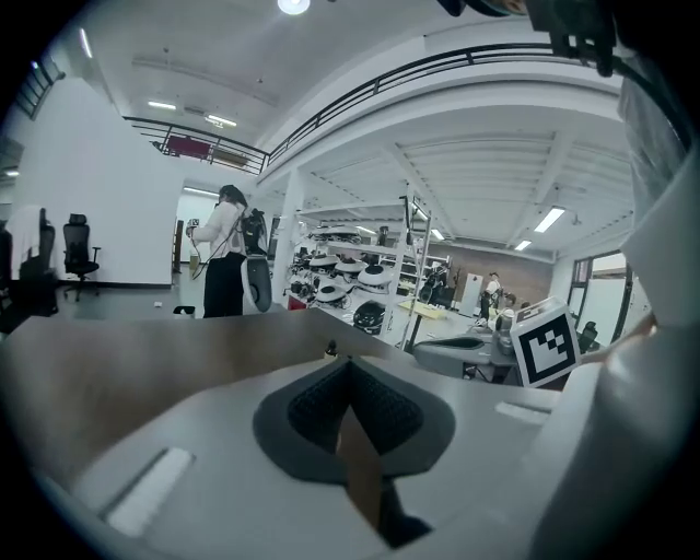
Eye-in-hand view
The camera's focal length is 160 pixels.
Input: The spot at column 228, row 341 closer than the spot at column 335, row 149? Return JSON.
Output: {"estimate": true}
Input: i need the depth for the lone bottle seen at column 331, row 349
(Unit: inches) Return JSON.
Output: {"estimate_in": 14.4}
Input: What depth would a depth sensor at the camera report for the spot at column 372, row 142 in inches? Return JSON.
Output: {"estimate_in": 61.3}
